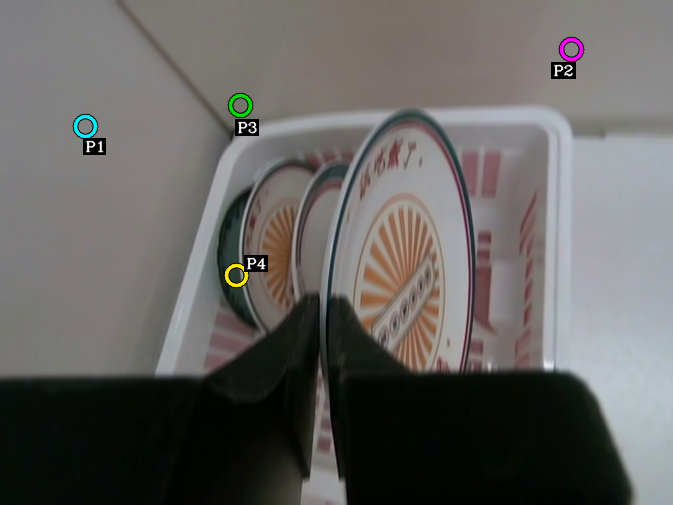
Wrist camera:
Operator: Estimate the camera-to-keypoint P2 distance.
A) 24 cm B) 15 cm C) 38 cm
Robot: C) 38 cm
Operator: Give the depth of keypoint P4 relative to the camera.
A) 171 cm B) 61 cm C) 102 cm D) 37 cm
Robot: D) 37 cm
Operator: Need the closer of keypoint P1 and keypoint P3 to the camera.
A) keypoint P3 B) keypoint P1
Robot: B) keypoint P1
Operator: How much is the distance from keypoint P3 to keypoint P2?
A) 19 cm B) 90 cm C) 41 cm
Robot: C) 41 cm
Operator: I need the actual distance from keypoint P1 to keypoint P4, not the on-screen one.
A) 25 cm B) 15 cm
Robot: A) 25 cm
